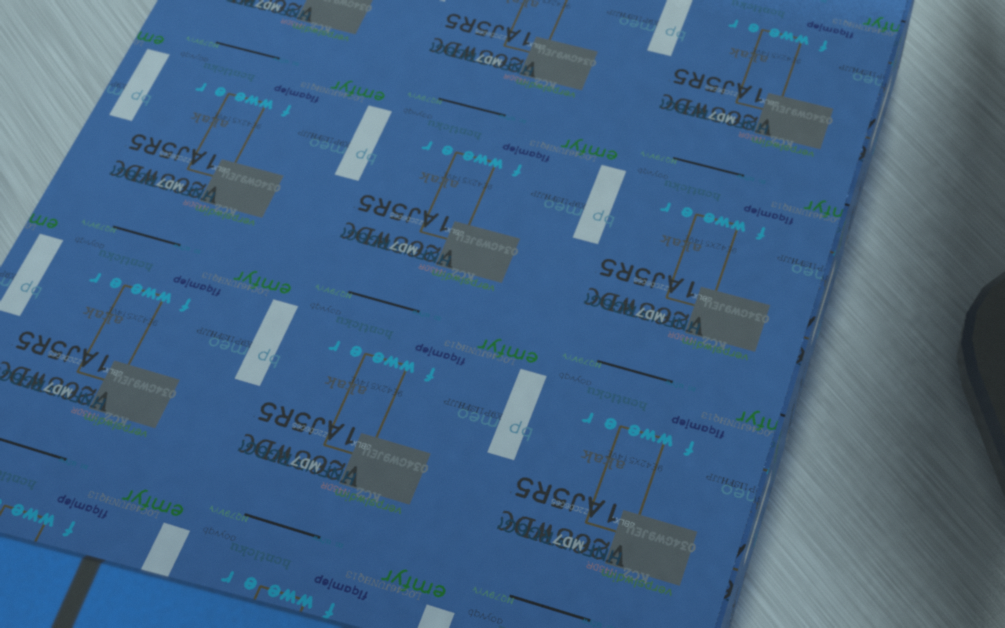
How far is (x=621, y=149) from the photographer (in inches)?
15.93

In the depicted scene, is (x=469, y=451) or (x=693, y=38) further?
(x=693, y=38)

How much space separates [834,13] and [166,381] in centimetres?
17.1

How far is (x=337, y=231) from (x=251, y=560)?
0.253 feet

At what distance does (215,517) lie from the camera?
35.9 centimetres

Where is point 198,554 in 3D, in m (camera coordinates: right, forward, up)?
(-0.058, 0.355, -0.046)

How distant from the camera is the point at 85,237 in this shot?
396mm

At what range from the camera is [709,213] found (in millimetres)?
395

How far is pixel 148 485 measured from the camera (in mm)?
364

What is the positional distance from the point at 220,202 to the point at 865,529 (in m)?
0.15

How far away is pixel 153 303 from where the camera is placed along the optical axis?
38.7 centimetres

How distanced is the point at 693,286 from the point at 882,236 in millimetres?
70

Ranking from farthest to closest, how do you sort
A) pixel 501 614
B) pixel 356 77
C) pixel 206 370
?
pixel 356 77, pixel 206 370, pixel 501 614

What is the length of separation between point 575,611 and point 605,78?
0.13m

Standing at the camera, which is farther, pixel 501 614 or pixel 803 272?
pixel 803 272

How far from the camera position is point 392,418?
1.214 ft

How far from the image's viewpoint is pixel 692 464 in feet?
1.19

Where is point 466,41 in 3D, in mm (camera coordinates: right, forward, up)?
(-8, 423, 61)

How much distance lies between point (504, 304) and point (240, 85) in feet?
0.27

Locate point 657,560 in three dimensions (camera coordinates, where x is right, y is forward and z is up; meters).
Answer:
(0.029, 0.352, -0.046)

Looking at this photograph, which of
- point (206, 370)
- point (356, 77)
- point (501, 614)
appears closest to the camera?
point (501, 614)

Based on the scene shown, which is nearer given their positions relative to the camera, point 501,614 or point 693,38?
point 501,614

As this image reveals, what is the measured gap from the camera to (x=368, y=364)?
1.237ft
